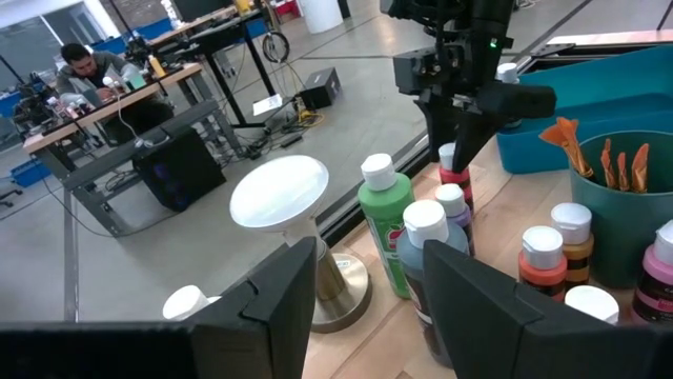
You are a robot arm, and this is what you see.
If horizontal pixel positions are counted from the image's left edge, is the teal cup's value smaller or larger than the gripper's?

larger

Relative to the gripper in the camera image, which side does the teal cup occupy, right or left?

right

